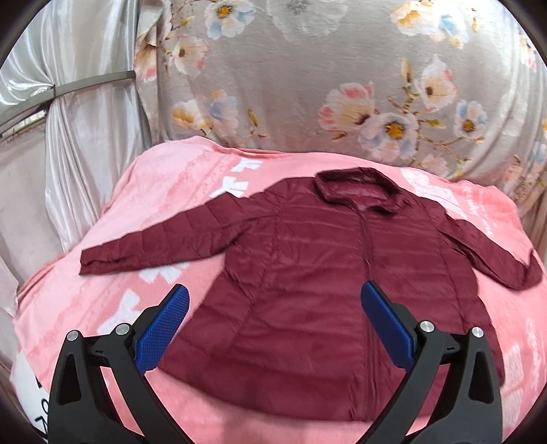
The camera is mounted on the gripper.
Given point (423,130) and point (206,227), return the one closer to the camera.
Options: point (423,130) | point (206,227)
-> point (206,227)
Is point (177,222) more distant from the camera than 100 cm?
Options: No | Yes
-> No
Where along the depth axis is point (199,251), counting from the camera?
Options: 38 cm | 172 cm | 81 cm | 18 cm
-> 38 cm
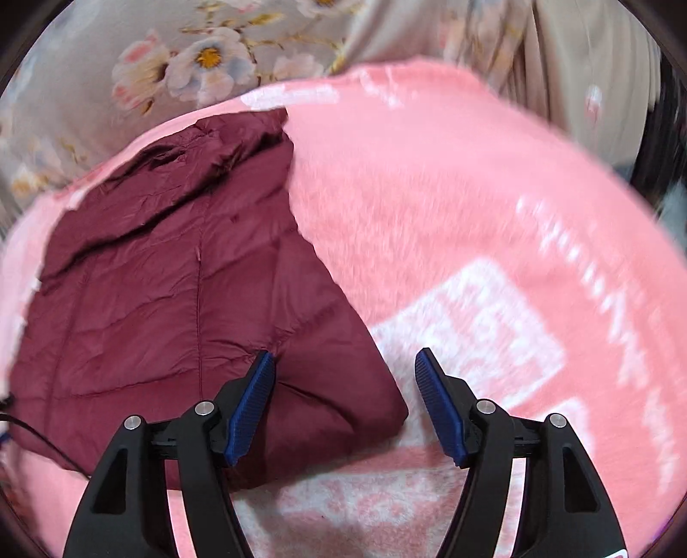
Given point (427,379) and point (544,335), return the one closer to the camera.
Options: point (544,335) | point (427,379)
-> point (427,379)
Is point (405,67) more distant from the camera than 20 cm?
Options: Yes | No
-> Yes
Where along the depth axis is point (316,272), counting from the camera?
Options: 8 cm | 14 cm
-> 14 cm
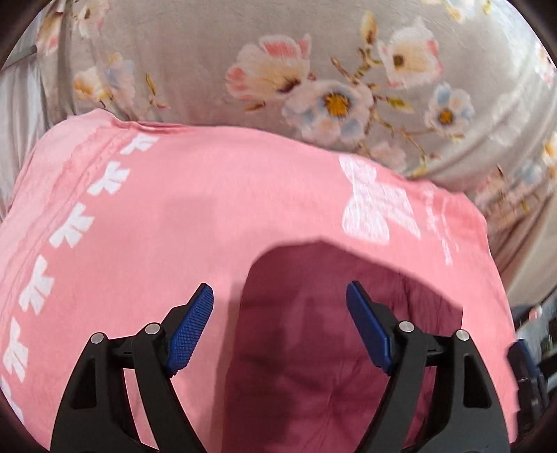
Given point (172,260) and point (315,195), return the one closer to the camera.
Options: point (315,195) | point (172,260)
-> point (172,260)
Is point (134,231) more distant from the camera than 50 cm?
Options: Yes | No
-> No
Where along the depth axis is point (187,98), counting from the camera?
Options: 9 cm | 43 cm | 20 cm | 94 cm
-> 43 cm
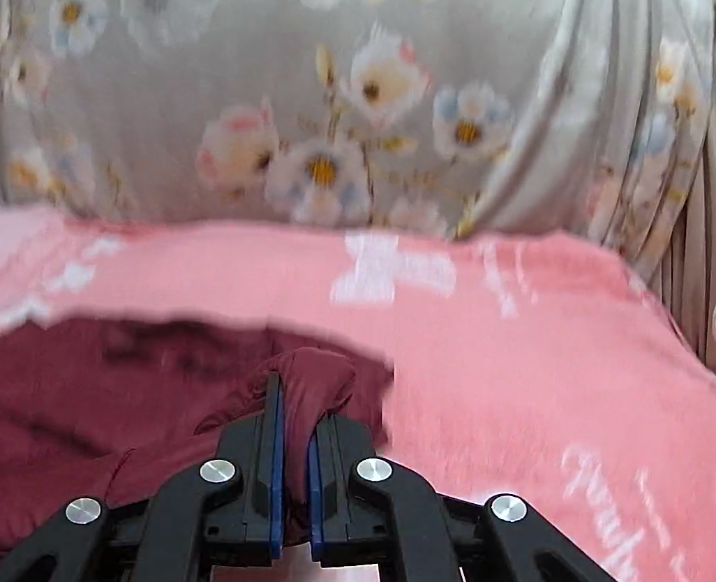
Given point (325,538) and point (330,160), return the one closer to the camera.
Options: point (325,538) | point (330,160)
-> point (325,538)
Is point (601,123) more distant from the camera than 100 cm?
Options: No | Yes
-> No
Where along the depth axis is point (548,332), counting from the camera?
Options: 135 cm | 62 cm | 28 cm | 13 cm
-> 62 cm
